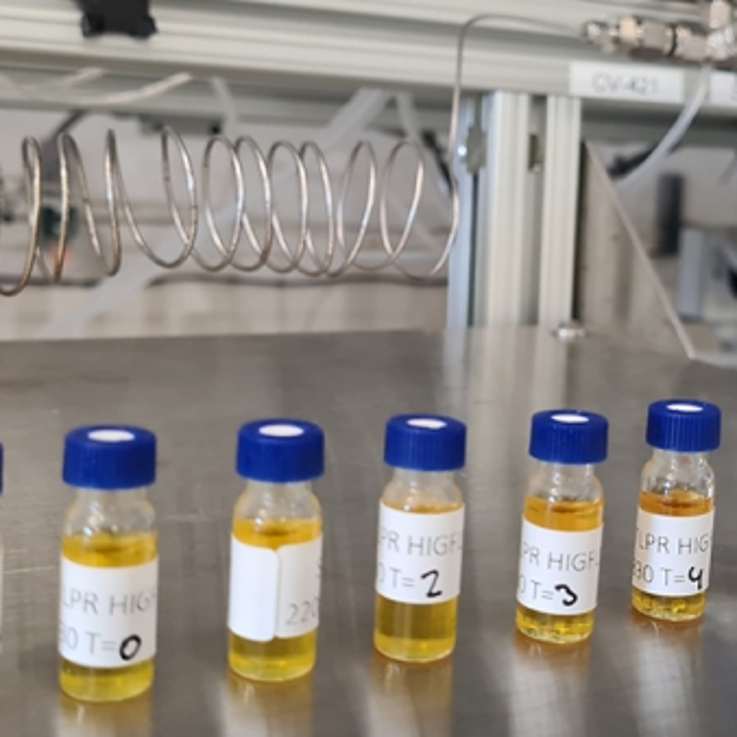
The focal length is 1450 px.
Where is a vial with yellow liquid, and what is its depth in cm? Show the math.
Position in the image: (107, 563)
Edges: (105, 701), (112, 426)
Span in pixels = √((112 − 105)² + (701 − 426)²) = 275 px
Physical span ≈ 3.4 cm
Depth = focal length × physical span ÷ span in pixels = 1450 × 3.4 ÷ 275 = 17.9 cm
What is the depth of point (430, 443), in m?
0.19
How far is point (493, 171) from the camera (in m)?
0.42
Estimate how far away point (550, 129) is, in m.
0.42
